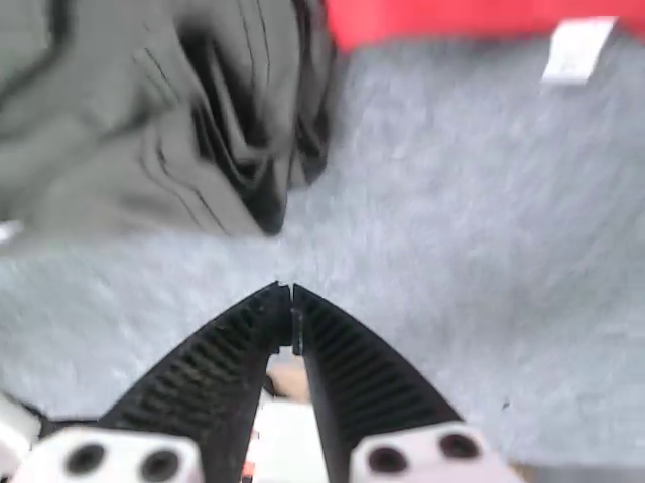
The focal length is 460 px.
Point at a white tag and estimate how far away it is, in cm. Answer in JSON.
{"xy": [576, 51], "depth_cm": 13.4}
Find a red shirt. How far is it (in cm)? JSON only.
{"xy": [454, 20], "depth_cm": 12.5}
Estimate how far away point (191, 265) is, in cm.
22.1
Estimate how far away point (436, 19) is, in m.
0.124
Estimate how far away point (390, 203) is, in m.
0.194
